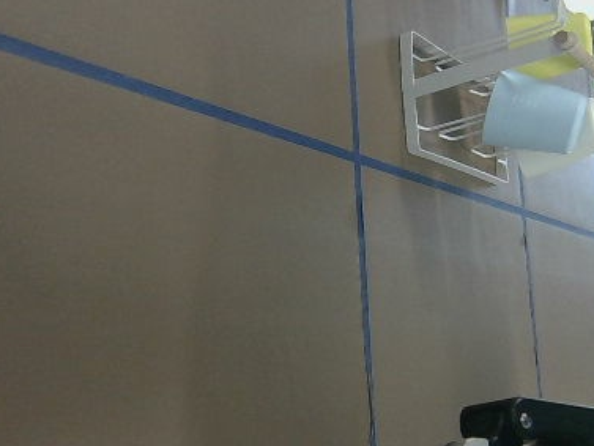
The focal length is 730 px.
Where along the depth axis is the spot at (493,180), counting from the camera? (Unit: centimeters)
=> 92.3 cm
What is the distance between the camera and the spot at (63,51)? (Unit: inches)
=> 17.6 in
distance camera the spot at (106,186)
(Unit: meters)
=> 0.456 m
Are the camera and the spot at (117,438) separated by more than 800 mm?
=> Nope
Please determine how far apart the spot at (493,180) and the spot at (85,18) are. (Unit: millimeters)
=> 600 mm
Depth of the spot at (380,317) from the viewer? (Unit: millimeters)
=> 683 mm
